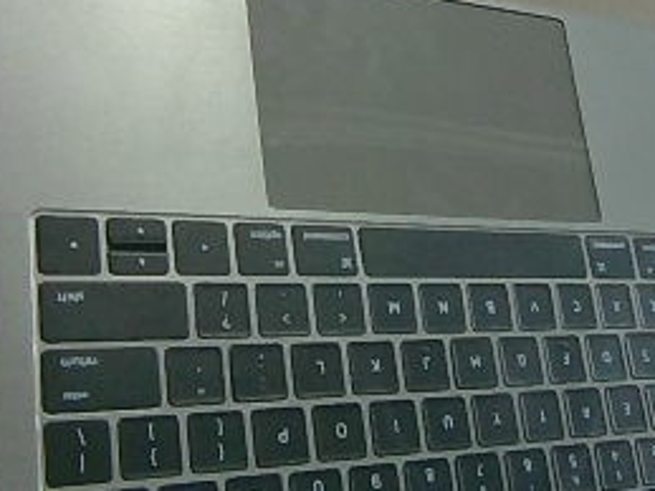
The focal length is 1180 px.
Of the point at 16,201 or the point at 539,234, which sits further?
the point at 539,234

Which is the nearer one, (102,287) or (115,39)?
(102,287)

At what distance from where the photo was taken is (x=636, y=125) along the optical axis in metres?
0.457

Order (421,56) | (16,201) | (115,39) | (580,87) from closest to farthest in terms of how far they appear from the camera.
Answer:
(16,201) → (115,39) → (421,56) → (580,87)

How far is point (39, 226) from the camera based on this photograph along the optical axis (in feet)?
1.093

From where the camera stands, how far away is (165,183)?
0.355m

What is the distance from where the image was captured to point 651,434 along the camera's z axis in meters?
0.413

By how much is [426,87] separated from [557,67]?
0.065m

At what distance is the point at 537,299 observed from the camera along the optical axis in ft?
1.333

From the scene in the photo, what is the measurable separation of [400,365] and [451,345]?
2.1 centimetres

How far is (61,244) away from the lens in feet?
1.099

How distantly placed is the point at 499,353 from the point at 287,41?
0.411ft

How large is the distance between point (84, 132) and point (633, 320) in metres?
0.205

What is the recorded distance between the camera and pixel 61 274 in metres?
0.332

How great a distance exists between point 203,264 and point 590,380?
5.70 inches

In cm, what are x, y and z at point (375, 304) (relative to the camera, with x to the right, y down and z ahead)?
(1.5, 1.9, 37.5)

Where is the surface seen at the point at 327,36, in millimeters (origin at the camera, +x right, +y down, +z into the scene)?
(0, -71, 399)

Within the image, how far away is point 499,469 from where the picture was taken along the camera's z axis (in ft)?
1.239

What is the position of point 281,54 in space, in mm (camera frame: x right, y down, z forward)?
(-15, -63, 388)

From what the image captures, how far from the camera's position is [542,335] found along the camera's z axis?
0.404 m

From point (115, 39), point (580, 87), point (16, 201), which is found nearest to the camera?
point (16, 201)

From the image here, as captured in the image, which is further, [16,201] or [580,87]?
[580,87]

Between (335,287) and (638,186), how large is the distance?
146 millimetres
